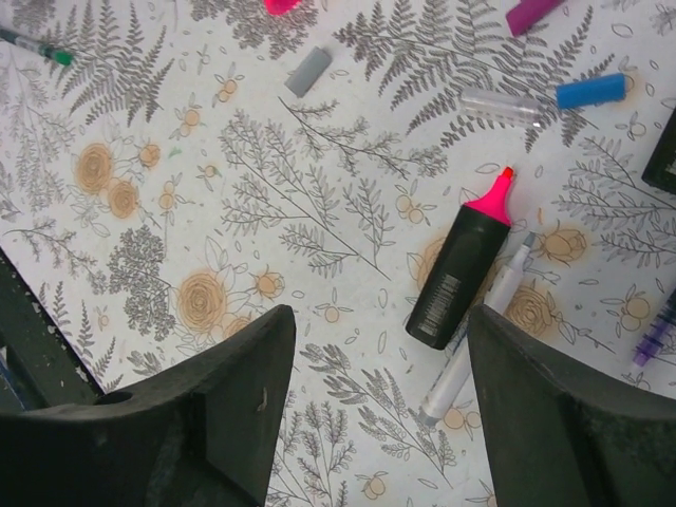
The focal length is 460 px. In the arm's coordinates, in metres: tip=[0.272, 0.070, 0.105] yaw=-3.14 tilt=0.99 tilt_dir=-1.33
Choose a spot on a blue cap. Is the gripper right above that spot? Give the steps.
Blue cap: pixel (597, 90)
Spot straight below the gripper: (443, 306)
Offset right in the picture: about 0.076 m
Offset up in the picture: about 0.104 m
Picture right, in the arm's axes = (cos(yaw), sin(yaw)) = (cos(-3.14), sin(-3.14)) = (-1.000, -0.002)
Picture up, in the arm's axes = (-sin(yaw), cos(yaw)) = (0.002, -1.000)
Move = offset right * picture right + offset up * picture up = 0.076 * (-1.000, -0.002) + 0.104 * (0.002, -1.000) = (-0.076, -0.104) m
Target = tip + move = (0.272, 0.070) + (-0.076, -0.104) = (0.196, -0.034) m
Length of the move = sqrt((-0.076)^2 + (-0.104)^2) = 0.129 m
Lined up (within 0.02 m)? 0.129 >= 0.02, so no
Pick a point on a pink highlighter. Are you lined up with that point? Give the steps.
Pink highlighter: pixel (479, 231)
Spot straight below the gripper: (443, 306)
Offset right in the picture: about 0.019 m
Offset up in the picture: about 0.037 m
Picture right, in the arm's axes = (cos(yaw), sin(yaw)) = (cos(-3.14), sin(-3.14)) = (-1.000, -0.002)
Picture up, in the arm's axes = (-sin(yaw), cos(yaw)) = (0.002, -1.000)
Move = offset right * picture right + offset up * picture up = 0.019 * (-1.000, -0.002) + 0.037 * (0.002, -1.000) = (-0.019, -0.037) m
Target = tip + move = (0.272, 0.070) + (-0.019, -0.037) = (0.253, 0.033) m
Length of the move = sqrt((-0.019)^2 + (-0.037)^2) = 0.042 m
Lined up (within 0.02 m)? 0.042 >= 0.02, so no
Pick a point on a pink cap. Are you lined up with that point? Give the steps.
Pink cap: pixel (519, 26)
Spot straight below the gripper: (443, 306)
Offset right in the picture: about 0.041 m
Offset up in the picture: about 0.144 m
Picture right, in the arm's axes = (cos(yaw), sin(yaw)) = (cos(-3.14), sin(-3.14)) = (-1.000, -0.002)
Picture up, in the arm's axes = (-sin(yaw), cos(yaw)) = (0.002, -1.000)
Move = offset right * picture right + offset up * picture up = 0.041 * (-1.000, -0.002) + 0.144 * (0.002, -1.000) = (-0.041, -0.144) m
Target = tip + move = (0.272, 0.070) + (-0.041, -0.144) = (0.231, -0.074) m
Length of the move = sqrt((-0.041)^2 + (-0.144)^2) = 0.150 m
Lined up (within 0.02 m)? 0.150 >= 0.02, so no
